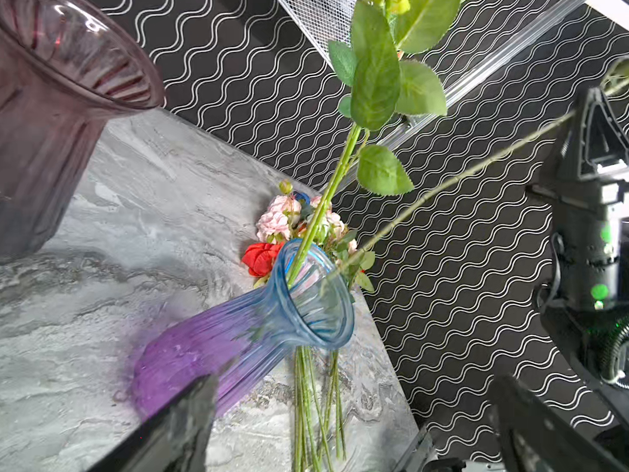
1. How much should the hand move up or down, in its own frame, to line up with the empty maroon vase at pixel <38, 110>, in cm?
6.3 up
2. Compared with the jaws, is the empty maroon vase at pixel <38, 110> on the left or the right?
left
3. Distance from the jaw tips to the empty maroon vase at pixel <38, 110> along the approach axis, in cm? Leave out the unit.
13.8
